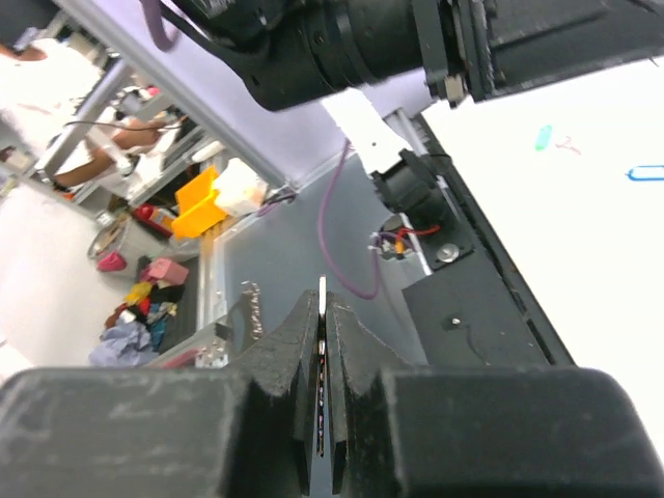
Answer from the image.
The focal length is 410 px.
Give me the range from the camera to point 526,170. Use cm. 59.5 centimetres.
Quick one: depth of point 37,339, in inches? 81.1 inches.
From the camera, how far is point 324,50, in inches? 8.1 inches.
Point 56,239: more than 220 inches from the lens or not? No.
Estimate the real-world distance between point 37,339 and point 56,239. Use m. 0.678 metres.
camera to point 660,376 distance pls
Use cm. 39.7 centimetres.
